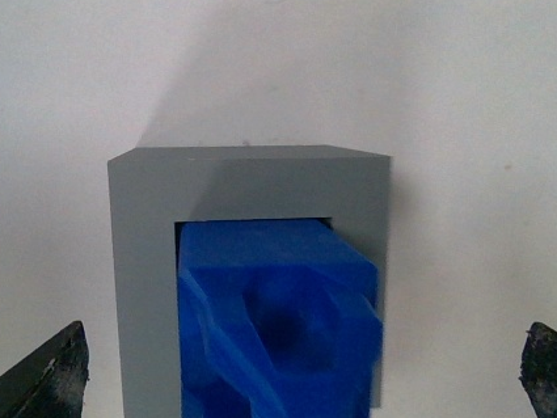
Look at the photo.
From the lens, the surface at (39, 203) is about 23.0 cm away.
distance from the surface at (291, 172) to the surface at (39, 203) is roughly 13.0 cm
Measured in 3D, the distance from the surface at (292, 45) to the surface at (326, 139) is 4.6 cm.
In this image, the depth of the surface at (326, 139) is roughly 24.7 cm.
